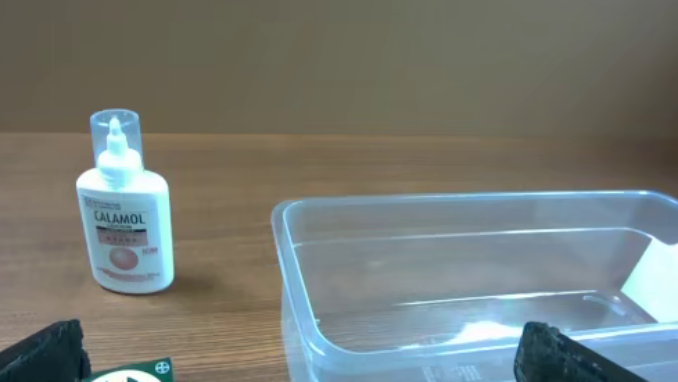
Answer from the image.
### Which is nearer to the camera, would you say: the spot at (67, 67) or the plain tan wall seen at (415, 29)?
the spot at (67, 67)

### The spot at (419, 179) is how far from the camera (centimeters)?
56.1 centimeters

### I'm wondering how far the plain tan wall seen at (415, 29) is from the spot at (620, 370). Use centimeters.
58.5 centimeters

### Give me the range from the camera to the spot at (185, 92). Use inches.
22.5 inches

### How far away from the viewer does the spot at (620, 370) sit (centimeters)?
7.5 centimeters

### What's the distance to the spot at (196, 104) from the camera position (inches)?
23.0 inches

